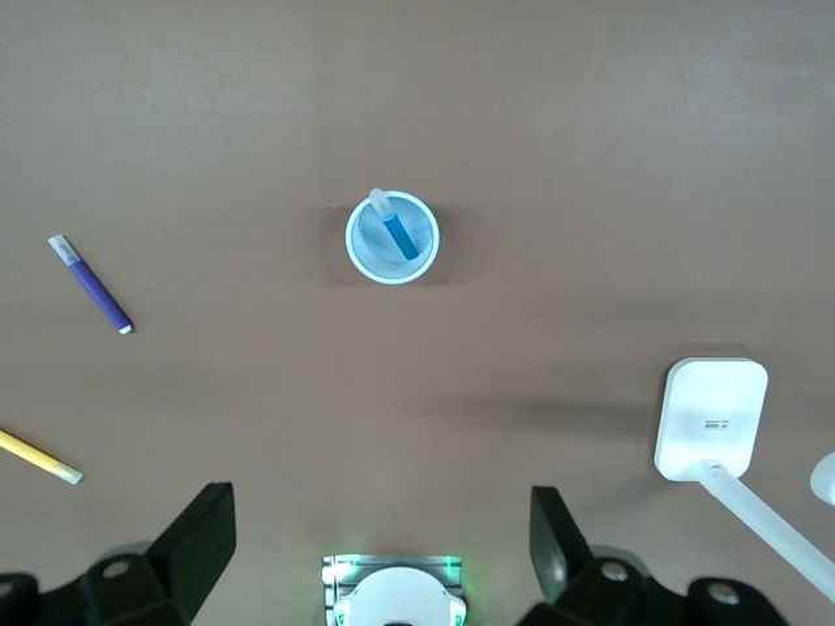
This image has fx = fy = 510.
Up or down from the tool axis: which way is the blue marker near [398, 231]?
Up.
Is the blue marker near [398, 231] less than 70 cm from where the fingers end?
Yes.
